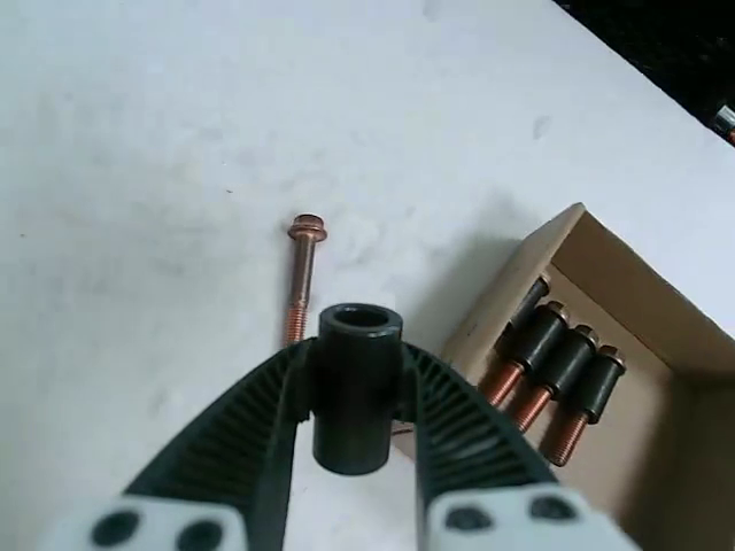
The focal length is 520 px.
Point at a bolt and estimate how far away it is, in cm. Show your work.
Location: (307, 230)
Endpoints: (304, 328), (308, 213)
Size in pixels = √((308 − 304)² + (328 − 213)²) = 115 px
True size ≈ 5.7 cm
Depth = focal length × true size / size in pixels = 520 × 5.7 / 115 = 25.8 cm
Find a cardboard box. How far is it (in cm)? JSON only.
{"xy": [655, 465], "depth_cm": 29.1}
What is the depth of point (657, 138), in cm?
39.1
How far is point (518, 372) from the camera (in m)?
0.270
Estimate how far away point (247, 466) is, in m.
0.087
